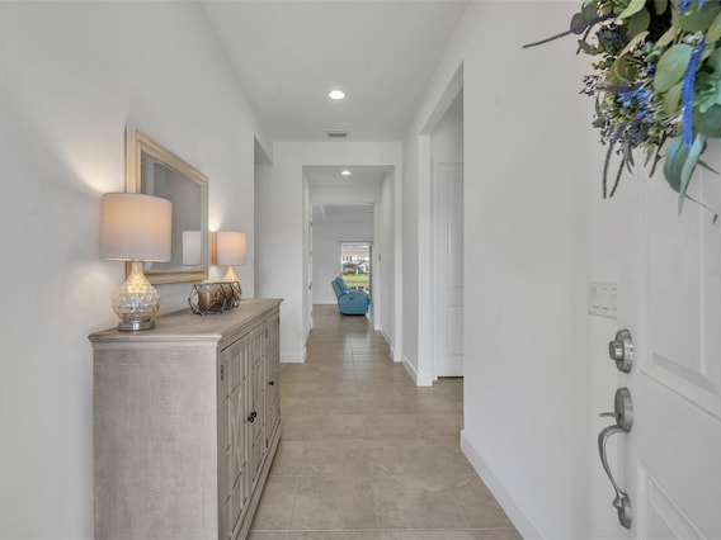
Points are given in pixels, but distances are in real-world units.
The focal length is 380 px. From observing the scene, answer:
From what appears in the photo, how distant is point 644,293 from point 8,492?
1.65 metres

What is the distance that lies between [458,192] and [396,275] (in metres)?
1.46

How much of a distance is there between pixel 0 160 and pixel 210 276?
1.72 meters

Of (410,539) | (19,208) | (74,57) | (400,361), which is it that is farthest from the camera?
(400,361)

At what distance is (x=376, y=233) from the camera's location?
326 inches

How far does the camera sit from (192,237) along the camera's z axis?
225 cm

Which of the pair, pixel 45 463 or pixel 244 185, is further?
pixel 244 185

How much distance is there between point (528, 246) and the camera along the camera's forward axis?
173 centimetres

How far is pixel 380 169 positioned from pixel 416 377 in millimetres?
2839

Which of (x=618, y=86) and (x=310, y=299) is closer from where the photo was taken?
(x=618, y=86)

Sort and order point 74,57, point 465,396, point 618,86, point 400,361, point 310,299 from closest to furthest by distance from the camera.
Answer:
point 618,86 → point 74,57 → point 465,396 → point 400,361 → point 310,299

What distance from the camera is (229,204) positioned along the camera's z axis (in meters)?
3.06

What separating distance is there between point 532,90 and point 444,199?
2604 millimetres

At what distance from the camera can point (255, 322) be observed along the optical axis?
1.98 meters

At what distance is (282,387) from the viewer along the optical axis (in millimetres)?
3996

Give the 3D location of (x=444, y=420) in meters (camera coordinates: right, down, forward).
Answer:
(0.69, 1.25, 3.19)

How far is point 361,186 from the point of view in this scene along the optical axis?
7.52 metres

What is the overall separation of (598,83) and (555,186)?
2.67 ft

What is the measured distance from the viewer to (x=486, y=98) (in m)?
2.21

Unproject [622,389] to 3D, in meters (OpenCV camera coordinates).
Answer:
(0.60, 0.28, 0.91)

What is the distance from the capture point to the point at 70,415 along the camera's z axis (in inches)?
47.3

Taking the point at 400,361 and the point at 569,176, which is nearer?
the point at 569,176

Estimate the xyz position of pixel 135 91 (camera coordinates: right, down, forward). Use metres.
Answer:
(-0.99, -0.78, 1.62)
